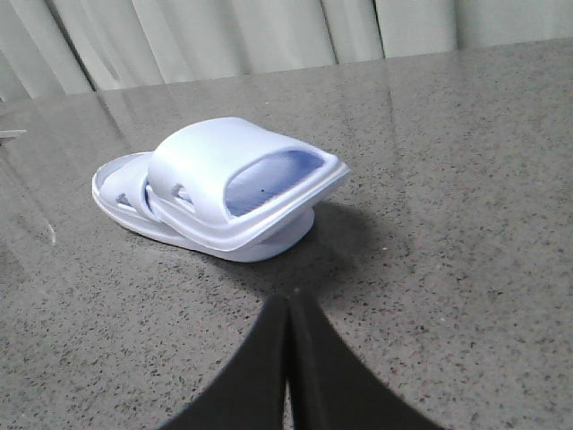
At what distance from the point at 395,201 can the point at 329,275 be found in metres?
0.088

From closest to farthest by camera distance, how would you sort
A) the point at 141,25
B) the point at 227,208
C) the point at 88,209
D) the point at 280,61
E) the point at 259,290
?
the point at 227,208 → the point at 259,290 → the point at 88,209 → the point at 280,61 → the point at 141,25

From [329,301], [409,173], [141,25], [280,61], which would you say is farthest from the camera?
[141,25]

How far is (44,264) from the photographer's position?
409mm

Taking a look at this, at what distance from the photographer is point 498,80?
45.7 cm

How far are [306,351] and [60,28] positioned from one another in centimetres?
105.8

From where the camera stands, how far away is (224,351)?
0.263 meters

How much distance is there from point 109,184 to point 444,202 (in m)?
0.293

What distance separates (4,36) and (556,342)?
1.225 m

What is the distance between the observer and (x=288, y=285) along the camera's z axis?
0.965ft

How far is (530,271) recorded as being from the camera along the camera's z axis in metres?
0.248

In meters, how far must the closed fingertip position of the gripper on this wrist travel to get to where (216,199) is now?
0.139

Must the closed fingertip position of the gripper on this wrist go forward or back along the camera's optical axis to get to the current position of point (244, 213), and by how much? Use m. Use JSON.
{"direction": "forward", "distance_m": 0.125}

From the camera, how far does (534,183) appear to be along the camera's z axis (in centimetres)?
30.9

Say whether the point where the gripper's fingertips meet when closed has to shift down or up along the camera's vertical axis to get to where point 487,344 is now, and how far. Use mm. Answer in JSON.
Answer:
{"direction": "down", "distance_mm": 37}

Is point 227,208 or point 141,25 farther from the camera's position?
point 141,25

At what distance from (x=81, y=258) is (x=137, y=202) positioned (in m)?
0.090

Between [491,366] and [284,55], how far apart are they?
0.593 metres

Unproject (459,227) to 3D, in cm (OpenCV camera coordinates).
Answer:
(11.3, 1.4, 29.4)

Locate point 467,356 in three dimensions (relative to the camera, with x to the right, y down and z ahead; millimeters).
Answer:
(87, 74, 217)

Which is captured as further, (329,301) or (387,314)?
(329,301)

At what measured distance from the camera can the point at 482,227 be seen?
0.945 feet

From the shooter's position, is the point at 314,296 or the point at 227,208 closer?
the point at 227,208

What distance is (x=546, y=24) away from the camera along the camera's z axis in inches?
19.94

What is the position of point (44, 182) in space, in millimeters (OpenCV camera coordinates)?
(-328, -31, 589)

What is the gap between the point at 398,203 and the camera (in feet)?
1.093

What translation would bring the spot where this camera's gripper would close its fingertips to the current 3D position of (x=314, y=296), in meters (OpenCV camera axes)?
(0.015, 0.026, 0.161)
